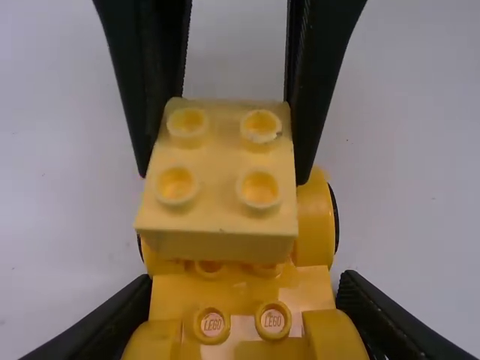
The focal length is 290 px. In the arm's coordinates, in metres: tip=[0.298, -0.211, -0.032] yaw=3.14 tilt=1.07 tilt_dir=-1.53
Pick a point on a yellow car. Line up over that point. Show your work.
Yellow car: pixel (315, 224)
Going straight down, the gripper lands at: (247, 289)
Gap right in the image ≈ 0.020 m
Gap up in the image ≈ 0.012 m
Image right, in the arm's axes = (cos(yaw), sin(yaw)) = (cos(3.14), sin(3.14)) = (-1.000, 0.002)
Image up, in the arm's axes = (-sin(yaw), cos(yaw)) = (-0.002, -1.000)
Move = gap right × image right + gap up × image up = 0.020 × (-1.000, 0.002) + 0.012 × (-0.002, -1.000) = (-0.020, -0.012) m
Goal = tip + move = (0.298, -0.211) + (-0.020, -0.012) = (0.278, -0.223) m
Distance to move = √((-0.020)² + (-0.012)²) = 0.023 m
Already lined up (within 0.02 m)? 0.023 ≥ 0.02, so no
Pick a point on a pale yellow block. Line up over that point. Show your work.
Pale yellow block: pixel (217, 187)
Going straight down, the gripper lands at: (247, 289)
Gap right in the image ≈ -0.003 m
Gap up in the image ≈ 0.010 m
Image right, in the arm's axes = (cos(yaw), sin(yaw)) = (cos(3.14), sin(3.14)) = (-1.000, 0.002)
Image up, in the arm's axes = (-sin(yaw), cos(yaw)) = (-0.002, -1.000)
Move = gap right × image right + gap up × image up = -0.003 × (-1.000, 0.002) + 0.010 × (-0.002, -1.000) = (0.003, -0.010) m
Goal = tip + move = (0.298, -0.211) + (0.003, -0.010) = (0.301, -0.221) m
Distance to move = √(0.003² + (-0.010)²) = 0.010 m
Already lined up (within 0.02 m)? 0.010 < 0.02, so yes
